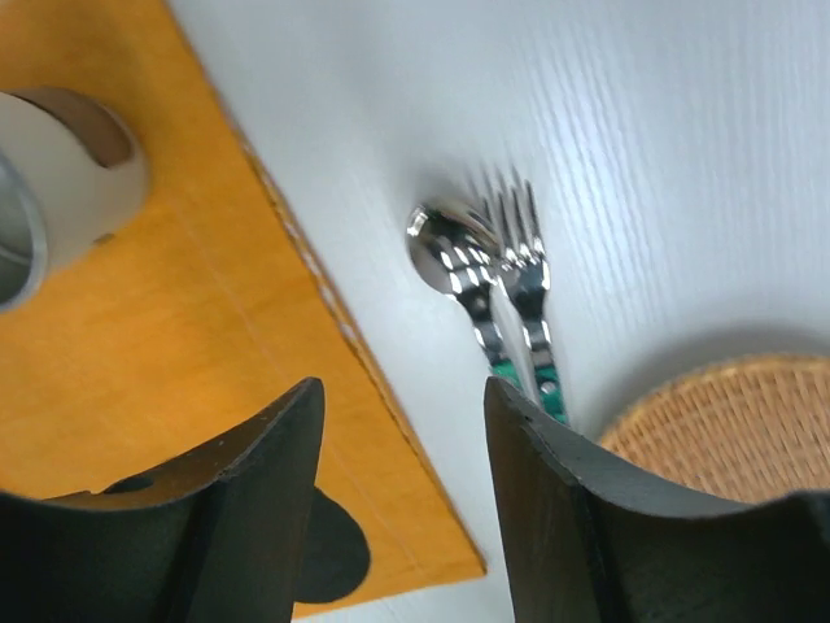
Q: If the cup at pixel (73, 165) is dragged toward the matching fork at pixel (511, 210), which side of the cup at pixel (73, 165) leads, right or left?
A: right
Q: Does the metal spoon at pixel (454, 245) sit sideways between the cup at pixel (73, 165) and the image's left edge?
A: no
